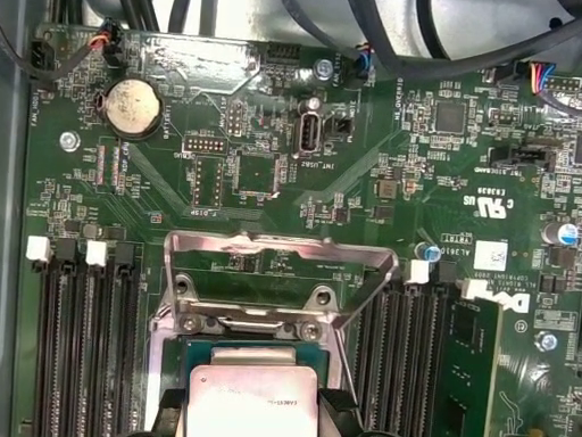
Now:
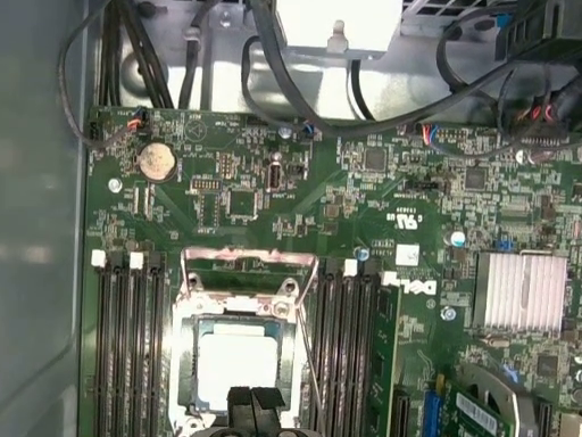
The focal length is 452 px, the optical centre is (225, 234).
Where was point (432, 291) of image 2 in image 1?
[523, 309]
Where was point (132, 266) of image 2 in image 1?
[90, 262]
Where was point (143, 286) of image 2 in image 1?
[108, 292]
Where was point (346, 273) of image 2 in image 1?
[411, 280]
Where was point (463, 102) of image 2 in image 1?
[567, 45]
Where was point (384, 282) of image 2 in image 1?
[468, 295]
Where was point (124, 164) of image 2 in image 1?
[84, 111]
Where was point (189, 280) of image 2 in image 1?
[176, 285]
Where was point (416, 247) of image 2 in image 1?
[503, 245]
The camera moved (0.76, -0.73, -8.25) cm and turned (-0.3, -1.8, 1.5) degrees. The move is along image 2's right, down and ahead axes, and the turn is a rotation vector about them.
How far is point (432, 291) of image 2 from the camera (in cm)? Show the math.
In image 1: (523, 309)
Lens distortion: small
Corrected for the turn = (523, 309) rotated by (0.3, 1.8, -1.5) degrees = (545, 300)
Parallax in x = 545 − 432 = 113 px
Pixels from centre = 545 − 225 = 320 px
Depth = (focal length × move right − pixels from centre × move ahead) ÷ parallax = (452 × 0.76 − 320 × (-8.25)) ÷ 113 = (343.52 − (-2640)) ÷ 113 = 2983.52 ÷ 113 = 26.4 cm
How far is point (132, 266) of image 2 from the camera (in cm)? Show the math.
In image 1: (90, 262)
Lens distortion: small
Corrected for the turn = (90, 262) rotated by (0.3, 1.8, -1.5) degrees = (106, 263)
Parallax in x = 106 − 132 = -26 px
Pixels from centre = 106 − 225 = -119 px
Depth = (focal length × move right − pixels from centre × move ahead) ÷ parallax = (452 × 0.76 − (-119) × (-8.25)) ÷ (-26) = (343.52 − 981.75) ÷ (-26) = -638.23 ÷ (-26) = 24.5 cm
